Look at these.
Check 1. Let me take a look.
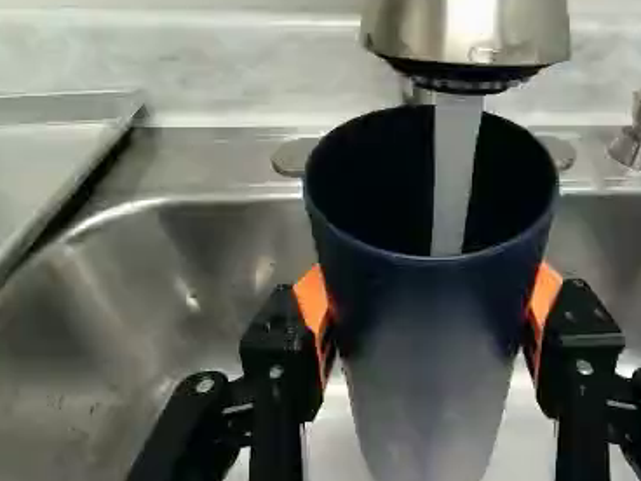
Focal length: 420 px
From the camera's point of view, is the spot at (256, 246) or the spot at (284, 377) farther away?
spot at (256, 246)
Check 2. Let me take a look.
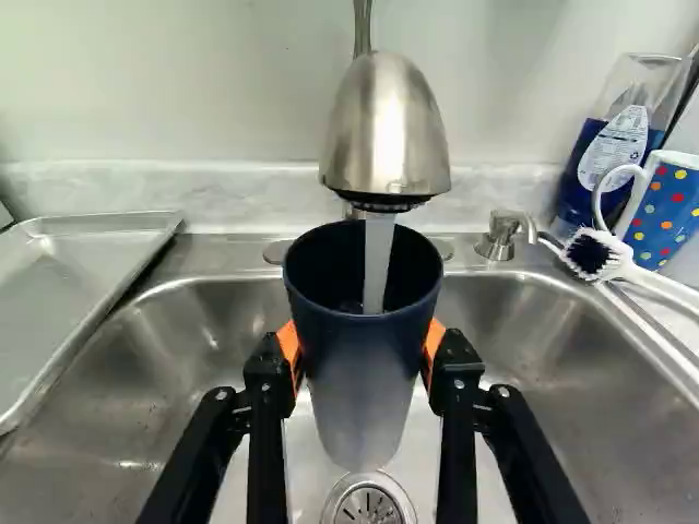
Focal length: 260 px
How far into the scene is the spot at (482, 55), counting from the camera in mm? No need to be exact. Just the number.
328
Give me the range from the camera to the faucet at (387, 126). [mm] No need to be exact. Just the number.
91
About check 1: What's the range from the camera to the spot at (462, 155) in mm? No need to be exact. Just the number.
109
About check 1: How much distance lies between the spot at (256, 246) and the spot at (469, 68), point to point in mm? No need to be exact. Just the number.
301
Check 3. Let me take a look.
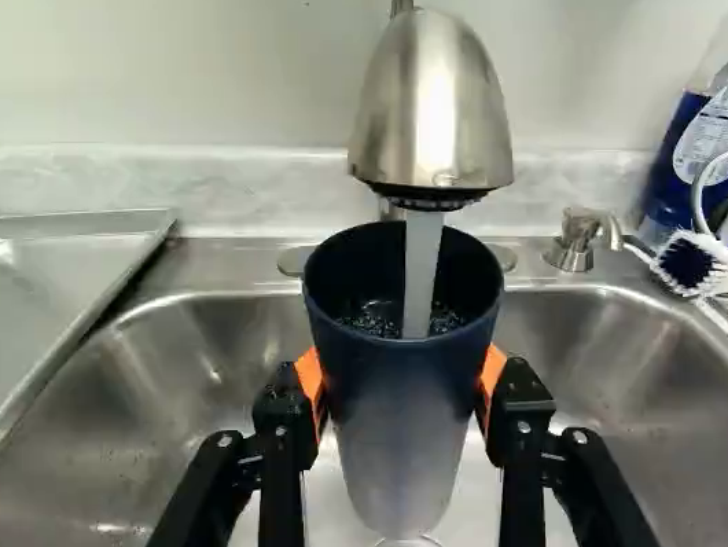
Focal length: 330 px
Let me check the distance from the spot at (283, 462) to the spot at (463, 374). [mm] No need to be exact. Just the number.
68
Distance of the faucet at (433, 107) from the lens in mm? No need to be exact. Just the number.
92
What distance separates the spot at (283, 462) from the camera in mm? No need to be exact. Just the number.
113
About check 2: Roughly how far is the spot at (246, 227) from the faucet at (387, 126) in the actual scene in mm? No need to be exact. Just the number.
368
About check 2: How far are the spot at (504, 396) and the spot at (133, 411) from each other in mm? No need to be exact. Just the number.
352
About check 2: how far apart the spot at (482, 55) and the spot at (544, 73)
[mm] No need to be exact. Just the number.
94
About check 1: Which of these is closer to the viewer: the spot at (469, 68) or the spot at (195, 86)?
spot at (469, 68)
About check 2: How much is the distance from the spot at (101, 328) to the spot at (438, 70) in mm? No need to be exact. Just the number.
476
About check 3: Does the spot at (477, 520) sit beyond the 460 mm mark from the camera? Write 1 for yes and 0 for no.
0
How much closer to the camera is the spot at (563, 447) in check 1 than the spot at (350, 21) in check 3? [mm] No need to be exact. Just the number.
235
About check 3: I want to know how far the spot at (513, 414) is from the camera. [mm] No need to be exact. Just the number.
116
